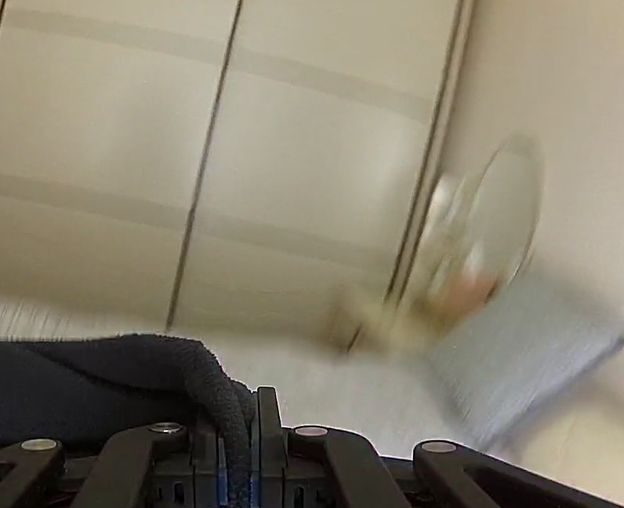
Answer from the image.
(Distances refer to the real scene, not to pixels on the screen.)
Input: How far does the point at (324, 394) sit from the point at (601, 136)? A rough figure will do.
Output: 3 feet
Input: Depth reading at the point at (324, 394)? A rough figure will do.
Output: 4 feet
Input: Estimate the distance between the camera and the point at (507, 268). A rough figure will do.
Output: 5 feet
Input: Would you say the point at (564, 266) sits under 7 feet away from the camera? Answer yes or no.
Output: Yes
Input: How far are the point at (506, 7) and the point at (507, 268) from each other? A rough figure will do.
Output: 3 feet
Input: Give me the range from the camera to the point at (601, 136). A rough figure will do.
Output: 4 feet
